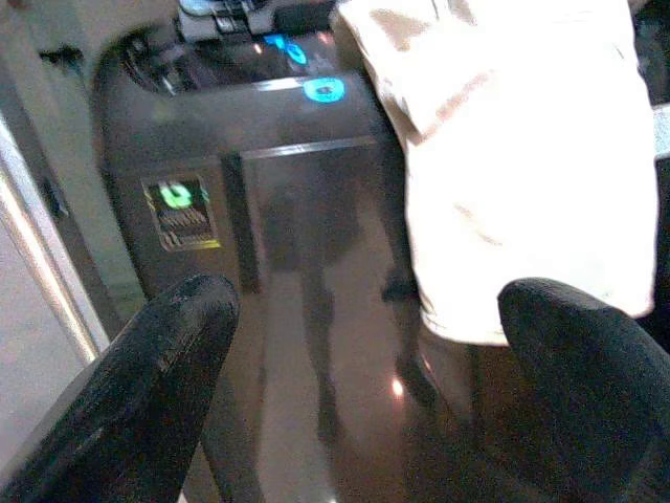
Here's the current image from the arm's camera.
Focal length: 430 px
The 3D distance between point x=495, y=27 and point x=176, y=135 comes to 9 inches.
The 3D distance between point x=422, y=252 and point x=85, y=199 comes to 11 inches.
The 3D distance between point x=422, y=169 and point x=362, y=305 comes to 6 inches.
